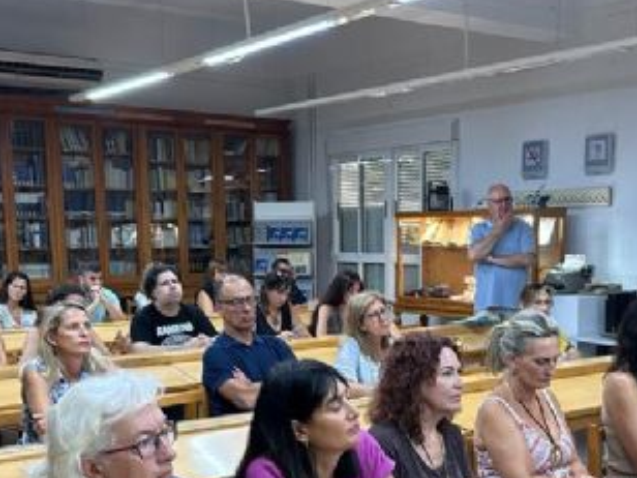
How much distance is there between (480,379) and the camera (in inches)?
163

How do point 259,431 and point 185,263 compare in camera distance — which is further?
point 185,263

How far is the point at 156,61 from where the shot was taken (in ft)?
33.4

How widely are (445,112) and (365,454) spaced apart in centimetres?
724

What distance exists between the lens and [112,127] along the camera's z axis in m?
9.65

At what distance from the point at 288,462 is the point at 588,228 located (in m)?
6.25

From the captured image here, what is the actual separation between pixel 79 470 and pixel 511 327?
5.07 feet

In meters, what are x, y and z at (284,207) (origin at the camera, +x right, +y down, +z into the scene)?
(-0.37, -0.33, 10.17)

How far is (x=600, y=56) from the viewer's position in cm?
757

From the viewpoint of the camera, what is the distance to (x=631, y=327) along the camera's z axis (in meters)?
3.02

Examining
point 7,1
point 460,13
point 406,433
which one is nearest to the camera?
point 406,433

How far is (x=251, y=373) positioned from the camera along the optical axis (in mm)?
3832

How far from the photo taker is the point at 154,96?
10.2 meters

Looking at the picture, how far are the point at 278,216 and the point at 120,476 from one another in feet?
28.2

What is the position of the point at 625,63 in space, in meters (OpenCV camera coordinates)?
(2.44, -1.39, 7.39)

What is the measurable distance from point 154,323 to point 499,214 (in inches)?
113

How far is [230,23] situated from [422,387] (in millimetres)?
8347

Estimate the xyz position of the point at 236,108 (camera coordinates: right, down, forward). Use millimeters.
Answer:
(-928, -1475, 10820)

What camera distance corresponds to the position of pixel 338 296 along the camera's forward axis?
598 centimetres

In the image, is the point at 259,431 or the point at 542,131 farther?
the point at 542,131

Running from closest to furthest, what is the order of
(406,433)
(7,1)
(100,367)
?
(406,433)
(100,367)
(7,1)

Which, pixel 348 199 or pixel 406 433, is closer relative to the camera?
pixel 406 433

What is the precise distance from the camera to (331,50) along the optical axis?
1036 centimetres
